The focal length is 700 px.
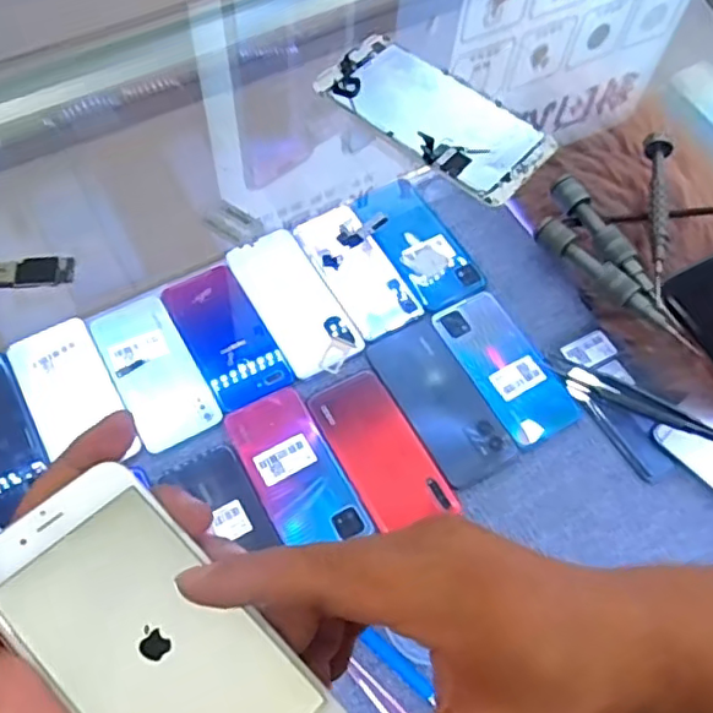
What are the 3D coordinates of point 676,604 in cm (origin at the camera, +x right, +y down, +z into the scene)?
(12.1, 9.4, 26.5)

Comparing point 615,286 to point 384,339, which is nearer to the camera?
point 615,286

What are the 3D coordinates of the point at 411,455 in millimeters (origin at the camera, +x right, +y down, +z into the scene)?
(49, 89, 631)

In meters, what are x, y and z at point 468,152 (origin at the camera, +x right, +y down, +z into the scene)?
(0.071, -0.130, 0.445)

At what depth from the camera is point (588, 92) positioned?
2.411 meters

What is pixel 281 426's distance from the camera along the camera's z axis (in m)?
0.639

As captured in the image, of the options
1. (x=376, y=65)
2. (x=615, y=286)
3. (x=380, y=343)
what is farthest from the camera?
(x=380, y=343)

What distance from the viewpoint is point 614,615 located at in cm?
25.2

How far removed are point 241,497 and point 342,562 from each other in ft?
1.289

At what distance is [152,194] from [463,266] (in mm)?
343

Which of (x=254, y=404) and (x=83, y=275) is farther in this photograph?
(x=83, y=275)

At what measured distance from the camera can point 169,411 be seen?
0.640m

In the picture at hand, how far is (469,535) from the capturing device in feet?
0.801

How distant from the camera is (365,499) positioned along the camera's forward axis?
0.612 m

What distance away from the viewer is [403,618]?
0.222m

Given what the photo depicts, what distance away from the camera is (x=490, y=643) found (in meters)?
0.223

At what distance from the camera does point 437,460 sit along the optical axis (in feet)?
2.072

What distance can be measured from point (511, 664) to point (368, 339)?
478 millimetres

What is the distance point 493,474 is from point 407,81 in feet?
1.132

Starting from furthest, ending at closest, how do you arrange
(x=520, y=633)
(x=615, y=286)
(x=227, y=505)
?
(x=227, y=505) → (x=615, y=286) → (x=520, y=633)

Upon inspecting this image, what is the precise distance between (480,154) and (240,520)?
352 millimetres

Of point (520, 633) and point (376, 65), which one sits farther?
point (376, 65)

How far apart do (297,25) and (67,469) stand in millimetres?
1605
